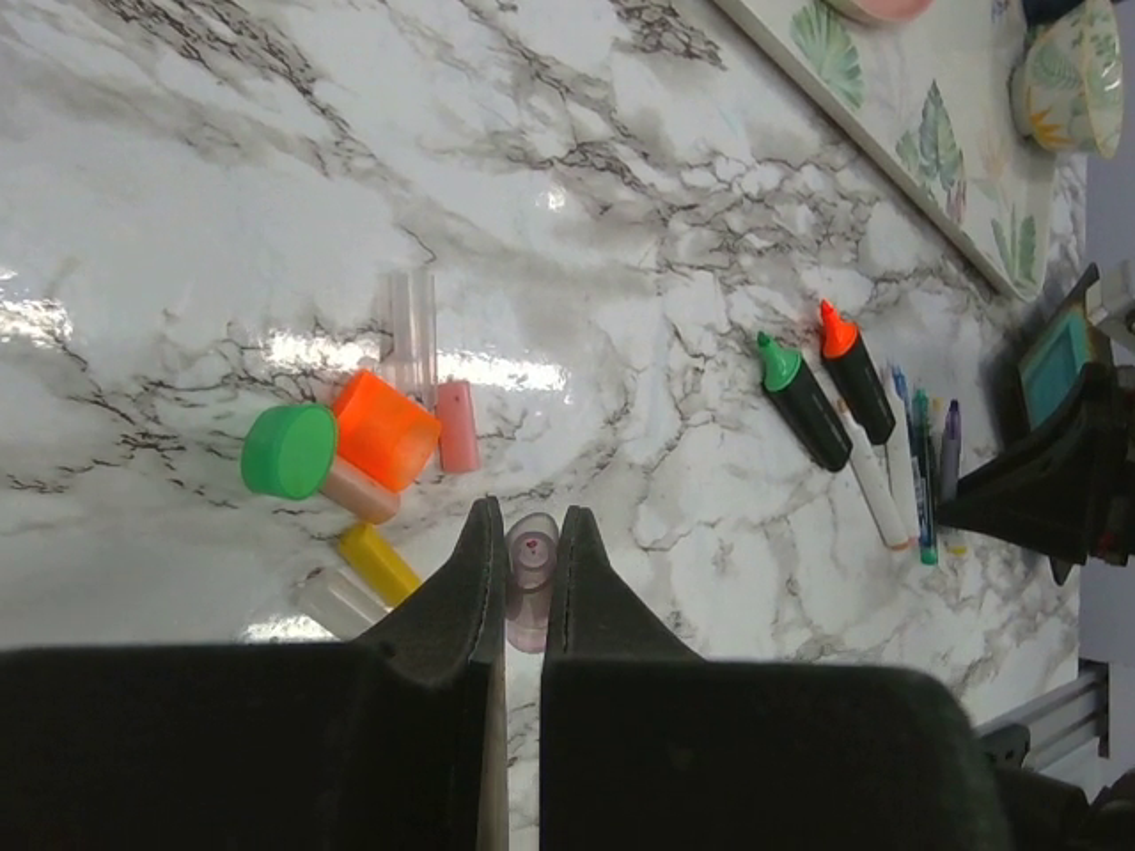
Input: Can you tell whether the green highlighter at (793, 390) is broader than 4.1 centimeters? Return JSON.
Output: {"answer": false}
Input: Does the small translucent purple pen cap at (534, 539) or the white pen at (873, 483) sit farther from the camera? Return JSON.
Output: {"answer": "white pen"}
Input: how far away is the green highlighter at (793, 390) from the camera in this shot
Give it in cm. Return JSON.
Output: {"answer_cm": 34}
